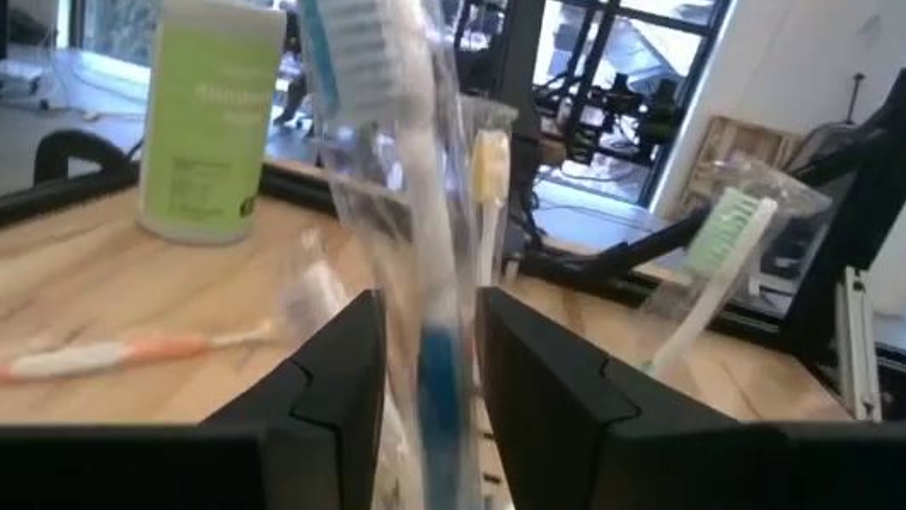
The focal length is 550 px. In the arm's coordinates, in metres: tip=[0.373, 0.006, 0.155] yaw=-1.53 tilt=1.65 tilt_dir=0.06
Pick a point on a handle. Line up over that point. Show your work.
Handle: at (430, 311)
Spot straight below the gripper: below the image
Offset right in the image ≈ -0.003 m
Offset up in the image ≈ -0.009 m (measured parallel to the ground, though from here the point appears above the landing spot)
Image right, in the arm's axes = (cos(yaw), sin(yaw)) = (cos(-1.53), sin(-1.53)) = (0.041, -0.999)
Image up, in the arm's axes = (-sin(yaw), cos(yaw)) = (0.999, 0.041)
Move = offset right × image right + offset up × image up = -0.003 × (0.041, -0.999) + (-0.009) × (0.999, 0.041) = (-0.009, 0.003) m
Target = tip + move = (0.373, 0.006) + (-0.009, 0.003) = (0.364, 0.009) m
Length of the move = √((-0.009)² + 0.003²) = 0.009 m
Already lined up (within 0.02 m)? 0.009 < 0.02, so yes
